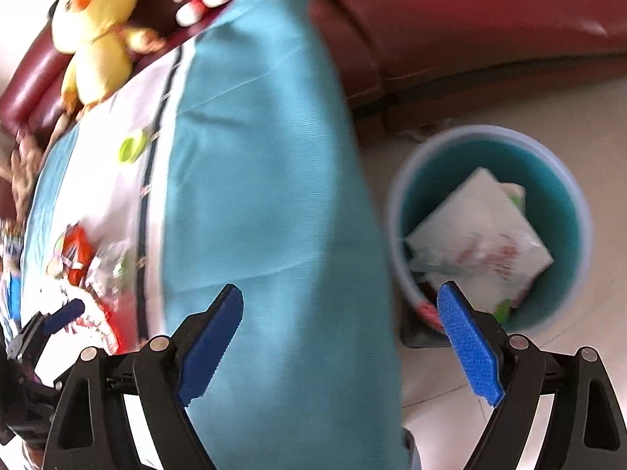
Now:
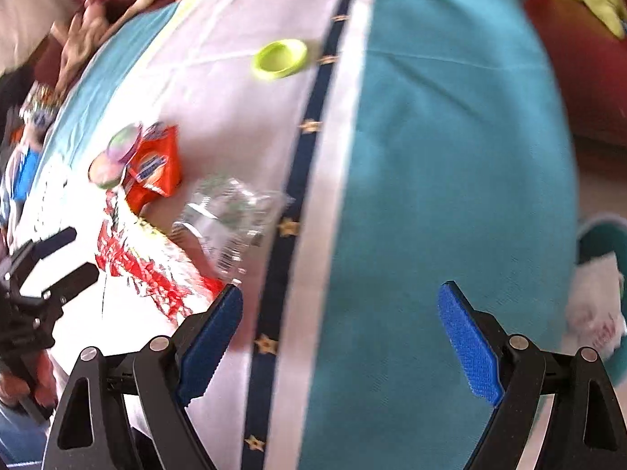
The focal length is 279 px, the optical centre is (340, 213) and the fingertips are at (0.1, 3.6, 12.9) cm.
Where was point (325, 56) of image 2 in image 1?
[154, 133]
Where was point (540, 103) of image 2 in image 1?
[295, 79]
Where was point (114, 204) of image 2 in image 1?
[64, 286]
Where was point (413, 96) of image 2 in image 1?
[199, 136]
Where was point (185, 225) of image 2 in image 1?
[92, 281]
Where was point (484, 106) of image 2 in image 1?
[250, 113]
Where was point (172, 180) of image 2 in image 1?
[84, 256]
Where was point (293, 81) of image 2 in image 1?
[139, 161]
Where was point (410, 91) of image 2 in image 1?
[197, 133]
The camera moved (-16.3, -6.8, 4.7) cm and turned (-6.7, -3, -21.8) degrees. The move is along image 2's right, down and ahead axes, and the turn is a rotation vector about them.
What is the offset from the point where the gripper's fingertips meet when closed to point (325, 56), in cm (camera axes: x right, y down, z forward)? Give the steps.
Same point in image 1: (154, 133)
Lens distortion: too large to triangulate
Estimated depth ≈ 26.1 cm
Right of the camera ≈ -1.7 cm
Down from the camera ≈ -16.7 cm
From the fingertips = (right, down, depth) - fingertips = (-1.7, -16.7, 26.1) - (0.1, 3.6, 12.9) = (-1.8, -20.3, 13.2) cm
Between the fingers? no
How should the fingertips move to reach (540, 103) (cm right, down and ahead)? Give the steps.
Same point in image 1: (295, 79)
Lens distortion: too large to triangulate
Estimated depth ≈ 19.9 cm
Right of the camera ≈ 19.0 cm
Down from the camera ≈ -10.6 cm
From the fingertips = (right, down, depth) - fingertips = (19.0, -10.6, 19.9) - (0.1, 3.6, 12.9) = (18.9, -14.2, 7.0) cm
Between the fingers? no
